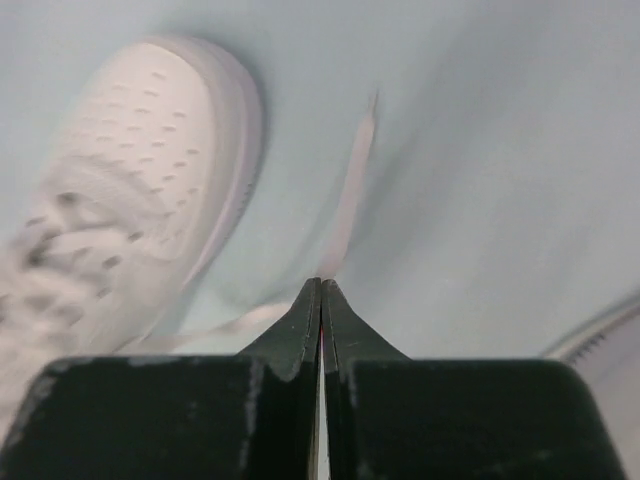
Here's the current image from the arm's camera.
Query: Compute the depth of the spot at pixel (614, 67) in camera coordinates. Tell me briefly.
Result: Maybe 18.3 centimeters.
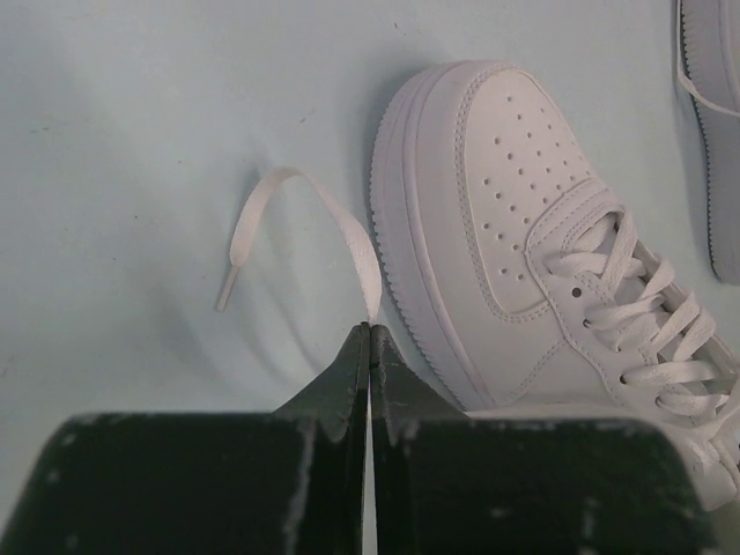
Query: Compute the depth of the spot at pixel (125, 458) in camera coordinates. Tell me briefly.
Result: Maybe 3.3 centimeters.
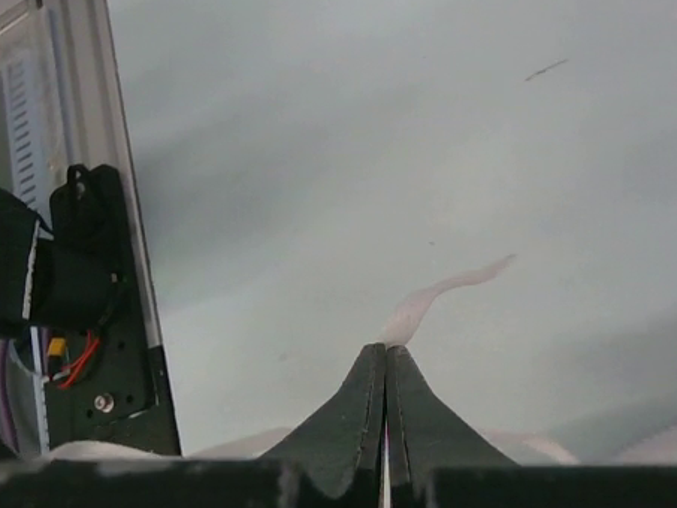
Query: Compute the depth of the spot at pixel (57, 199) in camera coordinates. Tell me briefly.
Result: Maybe 50.3 centimeters.
